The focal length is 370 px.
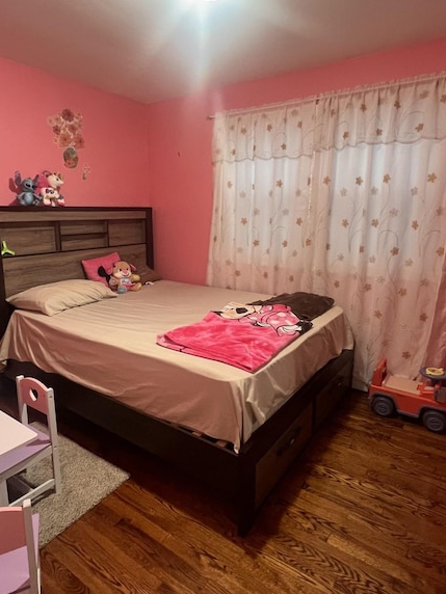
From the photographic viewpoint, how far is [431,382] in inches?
106

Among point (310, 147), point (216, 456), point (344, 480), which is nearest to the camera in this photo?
point (216, 456)

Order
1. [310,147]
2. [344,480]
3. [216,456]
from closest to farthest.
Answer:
1. [216,456]
2. [344,480]
3. [310,147]

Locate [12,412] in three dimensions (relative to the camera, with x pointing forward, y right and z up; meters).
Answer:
(2.71, -1.51, -0.82)

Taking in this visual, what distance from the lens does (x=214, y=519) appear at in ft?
6.01

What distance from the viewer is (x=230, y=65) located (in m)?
2.77

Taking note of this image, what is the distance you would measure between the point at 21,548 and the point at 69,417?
1.25 m

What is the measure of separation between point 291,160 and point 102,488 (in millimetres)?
2633

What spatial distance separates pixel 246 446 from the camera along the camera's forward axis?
169 centimetres

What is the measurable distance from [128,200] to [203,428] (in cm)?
273

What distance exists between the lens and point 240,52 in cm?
252

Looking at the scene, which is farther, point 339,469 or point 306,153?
point 306,153

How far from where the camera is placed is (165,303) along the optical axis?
3.01 metres

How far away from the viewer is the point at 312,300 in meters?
2.75

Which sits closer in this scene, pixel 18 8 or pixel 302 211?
pixel 18 8

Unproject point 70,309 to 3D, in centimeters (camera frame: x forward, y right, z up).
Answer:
(274, -113, -9)

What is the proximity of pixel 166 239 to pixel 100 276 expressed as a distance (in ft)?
2.98

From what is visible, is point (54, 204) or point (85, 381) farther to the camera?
point (54, 204)

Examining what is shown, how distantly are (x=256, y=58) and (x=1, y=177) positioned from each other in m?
2.11

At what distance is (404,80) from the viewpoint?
2.45 m

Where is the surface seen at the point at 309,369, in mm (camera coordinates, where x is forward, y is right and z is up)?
(2239, 512, -421)

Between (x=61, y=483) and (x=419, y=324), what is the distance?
98.4 inches

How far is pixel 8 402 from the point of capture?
2.83 metres
